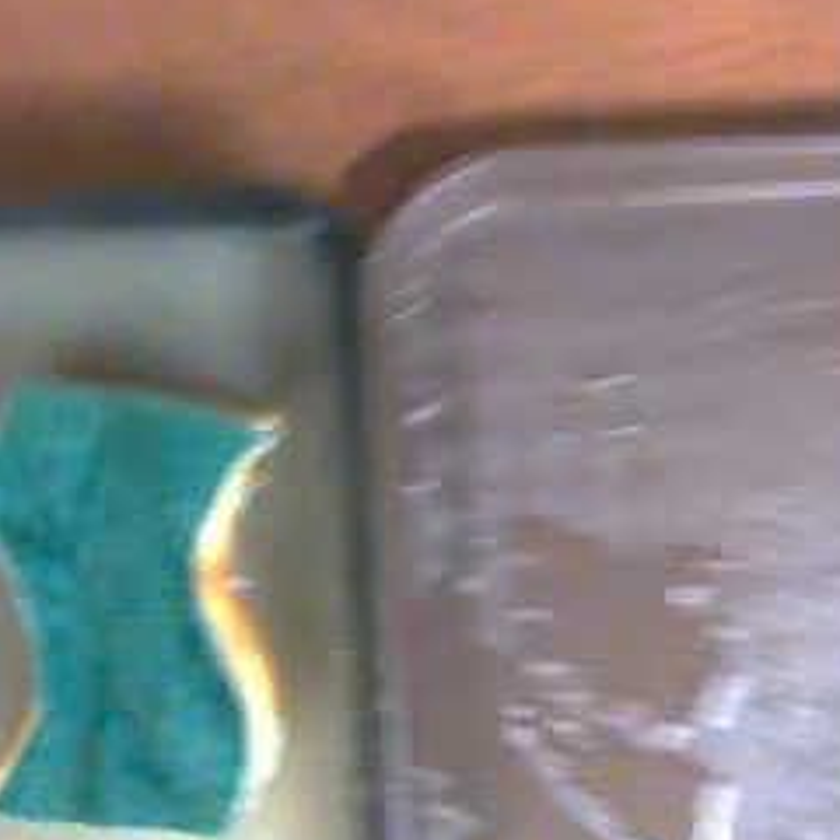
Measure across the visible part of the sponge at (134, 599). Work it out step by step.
Physical size ≈ 11.3 cm
Opposite edges: (132, 826), (137, 393)
Size in pixels = √((137 - 132)² + (826 - 393)²) = 433 px
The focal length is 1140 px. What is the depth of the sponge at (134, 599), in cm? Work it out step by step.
Distance from the camera = focal length × physical size / size in pixels = 1140 × 11.3 / 433 = 29.8 cm
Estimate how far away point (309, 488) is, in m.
0.33
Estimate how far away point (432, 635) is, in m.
0.33
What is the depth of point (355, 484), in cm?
33.0
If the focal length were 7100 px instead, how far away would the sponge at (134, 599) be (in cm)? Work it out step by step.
Distance from the camera = focal length × physical size / size in pixels = 7100 × 11.3 / 433 = 185.3 cm
